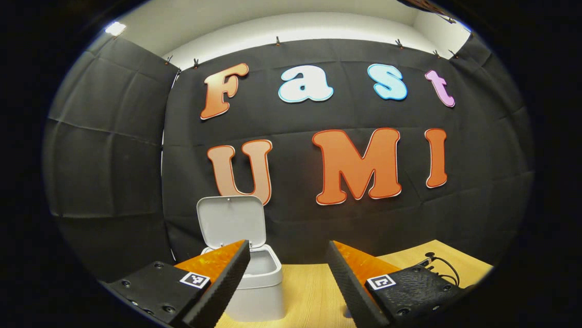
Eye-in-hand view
Depth to the spot at (348, 192), please.
Answer: Approximately 0.651 metres.
I need to know which of the spot at (170, 256) and the spot at (320, 44) is farther from the camera.
Answer: The spot at (320, 44).
Estimate the distance between the camera and the spot at (298, 48).
Answer: Approximately 0.782 metres.
